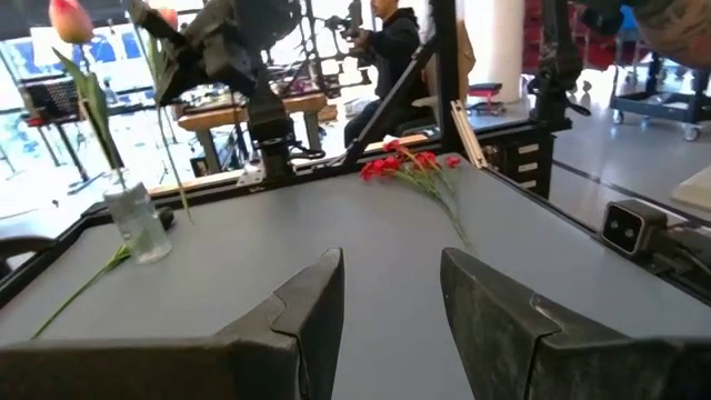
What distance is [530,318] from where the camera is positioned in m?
0.064

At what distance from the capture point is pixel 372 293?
379mm

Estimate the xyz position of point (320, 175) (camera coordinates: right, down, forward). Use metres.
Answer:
(-0.077, -0.056, 0.715)

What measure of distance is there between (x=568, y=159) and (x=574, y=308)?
2.856 meters

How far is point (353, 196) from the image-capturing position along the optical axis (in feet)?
2.025

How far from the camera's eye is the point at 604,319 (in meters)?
0.300

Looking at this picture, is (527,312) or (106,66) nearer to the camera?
(527,312)

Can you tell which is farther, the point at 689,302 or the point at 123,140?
the point at 123,140

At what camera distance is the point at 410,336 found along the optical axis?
318 millimetres

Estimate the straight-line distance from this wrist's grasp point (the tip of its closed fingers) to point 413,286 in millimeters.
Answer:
284

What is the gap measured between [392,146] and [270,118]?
243mm

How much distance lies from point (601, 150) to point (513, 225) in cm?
294.2

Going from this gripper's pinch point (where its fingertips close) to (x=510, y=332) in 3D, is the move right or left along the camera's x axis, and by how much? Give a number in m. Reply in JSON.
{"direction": "right", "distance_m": 0.018}

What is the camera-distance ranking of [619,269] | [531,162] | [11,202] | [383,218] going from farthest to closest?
[11,202] > [531,162] > [383,218] > [619,269]

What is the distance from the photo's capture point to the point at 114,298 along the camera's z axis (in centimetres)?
44.1

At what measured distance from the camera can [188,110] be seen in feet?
6.430

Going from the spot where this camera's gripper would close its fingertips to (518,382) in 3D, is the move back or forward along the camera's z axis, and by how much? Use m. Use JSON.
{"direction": "back", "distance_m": 0.046}

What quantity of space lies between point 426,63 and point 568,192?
6.567 ft

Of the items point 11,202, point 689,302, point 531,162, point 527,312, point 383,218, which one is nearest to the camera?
point 527,312

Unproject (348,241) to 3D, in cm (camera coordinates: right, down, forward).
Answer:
(-1.5, 5.1, 48.3)

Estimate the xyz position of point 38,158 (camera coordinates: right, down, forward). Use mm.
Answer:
(-3551, -500, 3939)

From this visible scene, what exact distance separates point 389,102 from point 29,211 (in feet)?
13.404

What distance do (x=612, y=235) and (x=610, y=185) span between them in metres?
2.324

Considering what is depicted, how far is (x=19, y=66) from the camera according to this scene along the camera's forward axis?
3749 mm

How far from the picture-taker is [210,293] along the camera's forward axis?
42.0 centimetres

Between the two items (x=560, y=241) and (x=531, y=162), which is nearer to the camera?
(x=560, y=241)

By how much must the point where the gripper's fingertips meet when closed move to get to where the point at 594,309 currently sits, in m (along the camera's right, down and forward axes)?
(0.196, 0.074, 0.202)
